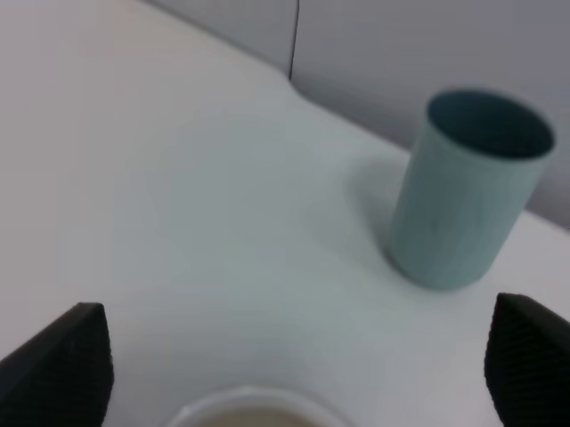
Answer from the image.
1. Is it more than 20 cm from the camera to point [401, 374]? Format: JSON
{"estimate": true}
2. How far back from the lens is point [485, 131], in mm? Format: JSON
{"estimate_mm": 322}
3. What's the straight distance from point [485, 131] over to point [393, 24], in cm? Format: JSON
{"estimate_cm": 15.3}
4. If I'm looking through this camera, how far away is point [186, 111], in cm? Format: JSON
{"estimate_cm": 46.6}
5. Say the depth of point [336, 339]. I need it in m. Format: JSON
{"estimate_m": 0.303}
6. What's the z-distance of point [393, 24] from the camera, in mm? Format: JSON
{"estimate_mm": 432}
